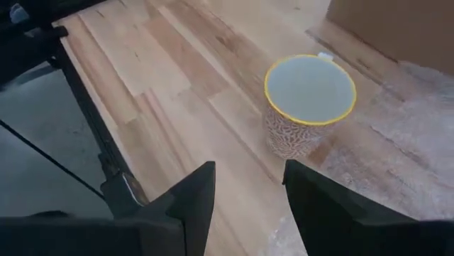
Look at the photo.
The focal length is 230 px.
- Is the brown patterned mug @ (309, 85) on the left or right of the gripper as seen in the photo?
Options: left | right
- right
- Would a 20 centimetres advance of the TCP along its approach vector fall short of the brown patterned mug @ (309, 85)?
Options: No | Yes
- No
